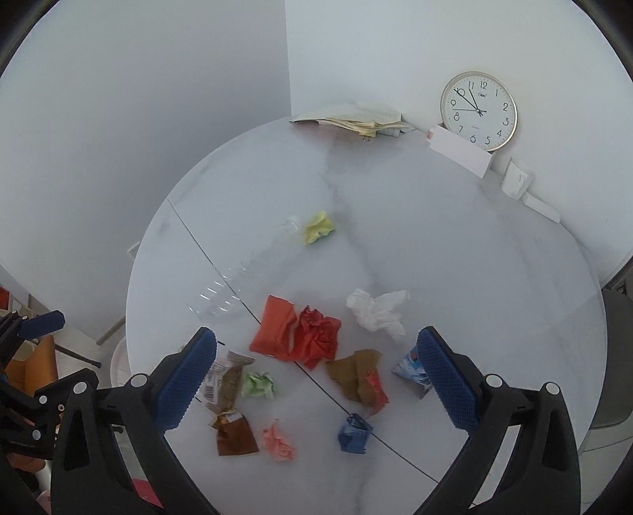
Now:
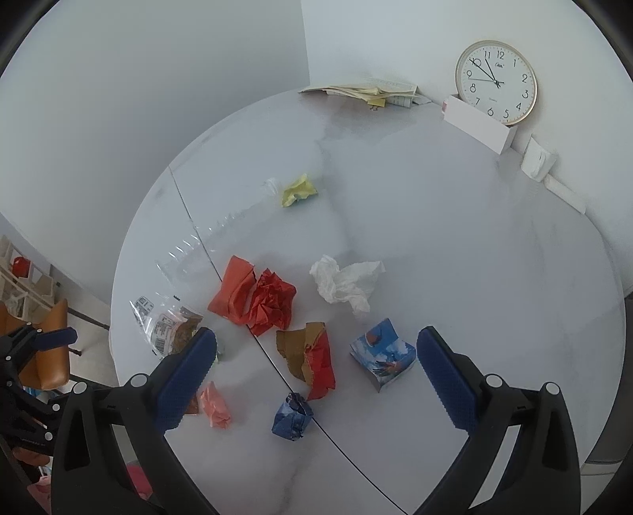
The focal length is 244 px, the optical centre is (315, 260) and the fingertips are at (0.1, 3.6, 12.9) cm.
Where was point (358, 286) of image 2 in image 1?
[392, 314]
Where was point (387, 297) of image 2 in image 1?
[416, 320]
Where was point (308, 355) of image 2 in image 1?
[367, 379]
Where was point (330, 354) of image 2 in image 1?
[378, 375]
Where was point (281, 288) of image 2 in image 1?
[331, 324]
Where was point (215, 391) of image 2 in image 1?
[278, 428]
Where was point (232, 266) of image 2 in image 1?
[270, 305]
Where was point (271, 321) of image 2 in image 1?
[324, 354]
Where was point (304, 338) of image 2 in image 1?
[355, 365]
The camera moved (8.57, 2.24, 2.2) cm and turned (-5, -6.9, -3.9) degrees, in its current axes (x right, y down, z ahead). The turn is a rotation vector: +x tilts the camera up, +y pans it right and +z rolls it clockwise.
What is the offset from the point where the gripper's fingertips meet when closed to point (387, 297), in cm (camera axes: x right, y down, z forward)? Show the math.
In image 1: (416, 320)
Lens distortion: too large to triangulate
Depth by eye ≈ 28.9 cm
Right of the camera ≈ 8.9 cm
Down from the camera ≈ 4.5 cm
From the fingertips = (right, down, depth) − fingertips = (8.9, 4.5, 28.9) − (0.1, 3.6, 12.9) = (8.8, 0.9, 16.0) cm
Between the fingers? no
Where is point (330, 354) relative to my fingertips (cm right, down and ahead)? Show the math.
In image 1: (378, 375)
Lens distortion: too large to triangulate
Depth by eye ≈ 25.0 cm
Right of the camera ≈ 1.5 cm
Down from the camera ≈ 10.1 cm
From the fingertips = (right, down, depth) − fingertips = (1.5, 10.1, 25.0) − (0.1, 3.6, 12.9) = (1.4, 6.5, 12.1) cm
Between the fingers? no
